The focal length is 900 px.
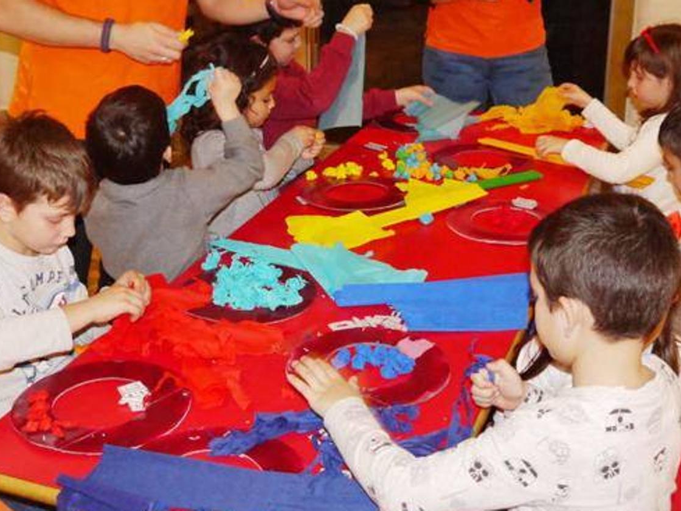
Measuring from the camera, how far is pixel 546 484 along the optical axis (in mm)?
1295

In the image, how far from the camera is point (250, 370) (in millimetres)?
1633

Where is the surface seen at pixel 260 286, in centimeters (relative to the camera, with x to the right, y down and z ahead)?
(-17, 6, 190)

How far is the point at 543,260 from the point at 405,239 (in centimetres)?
80

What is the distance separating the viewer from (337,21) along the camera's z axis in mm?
5582

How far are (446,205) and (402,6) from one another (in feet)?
13.8

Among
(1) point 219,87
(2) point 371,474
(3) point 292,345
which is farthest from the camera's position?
(1) point 219,87

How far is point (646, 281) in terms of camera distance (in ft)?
4.36

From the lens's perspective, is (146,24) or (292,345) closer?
(292,345)

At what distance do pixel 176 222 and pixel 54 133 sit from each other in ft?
1.25

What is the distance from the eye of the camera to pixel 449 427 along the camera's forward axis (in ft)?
4.79

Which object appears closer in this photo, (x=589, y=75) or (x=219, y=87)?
(x=219, y=87)

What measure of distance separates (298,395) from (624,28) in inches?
141

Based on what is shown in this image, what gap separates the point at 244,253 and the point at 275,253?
0.07 meters

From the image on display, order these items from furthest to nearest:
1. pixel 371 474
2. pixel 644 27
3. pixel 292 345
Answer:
pixel 644 27, pixel 292 345, pixel 371 474

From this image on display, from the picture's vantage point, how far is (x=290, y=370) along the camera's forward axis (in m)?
1.61

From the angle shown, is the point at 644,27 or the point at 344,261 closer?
the point at 344,261

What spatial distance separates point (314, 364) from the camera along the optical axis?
1559 mm

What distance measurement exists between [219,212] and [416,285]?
80cm

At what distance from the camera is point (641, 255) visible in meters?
1.33

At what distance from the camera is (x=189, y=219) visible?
88.3 inches

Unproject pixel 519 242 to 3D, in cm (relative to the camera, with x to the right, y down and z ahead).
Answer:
(42, -3, 213)

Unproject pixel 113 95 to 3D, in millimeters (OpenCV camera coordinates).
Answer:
(-552, -389, 2182)
